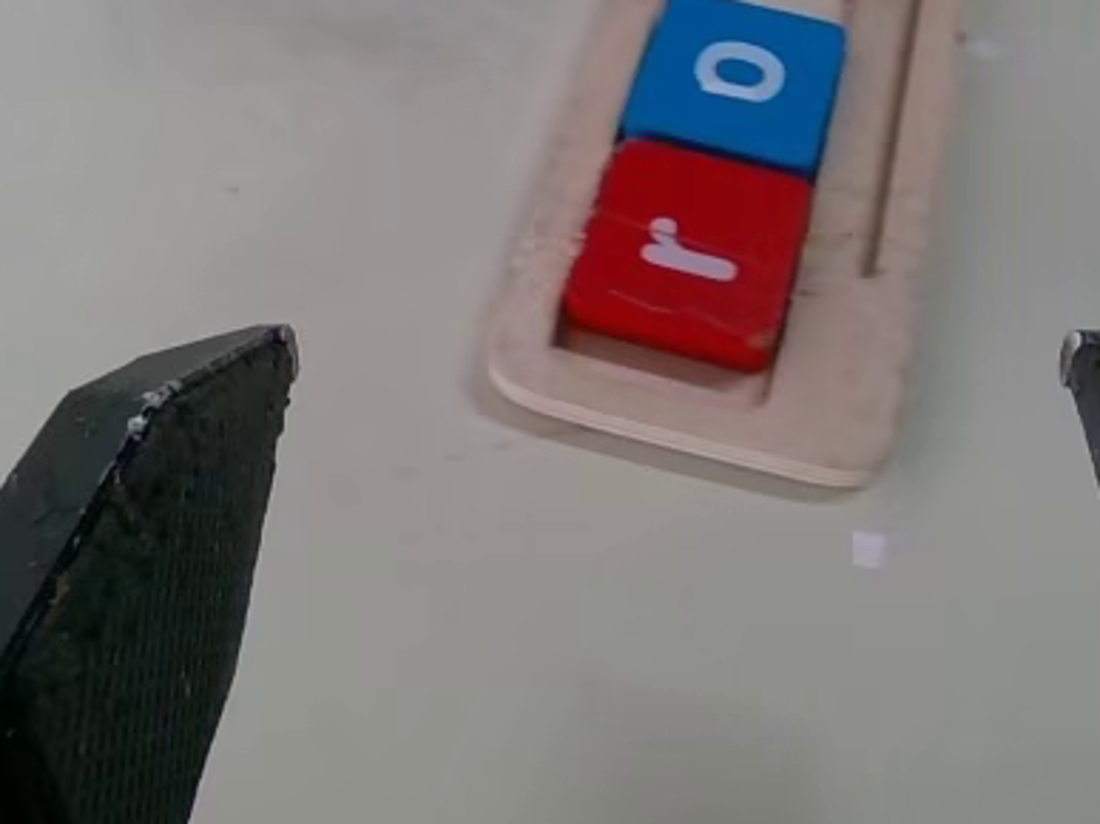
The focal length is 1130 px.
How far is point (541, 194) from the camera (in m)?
0.175
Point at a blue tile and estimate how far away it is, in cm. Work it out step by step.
Pixel: (734, 78)
Endpoints: (645, 60), (830, 102)
Apparent size = sqrt((830 - 645)^2 + (102 - 60)^2) = 190 px
Physical size: about 3.0 cm
Distance = focal length * physical size / apparent size = 1130 * 3.0 / 190 = 17.8 cm
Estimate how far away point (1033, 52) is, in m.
0.192
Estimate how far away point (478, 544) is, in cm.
14.9
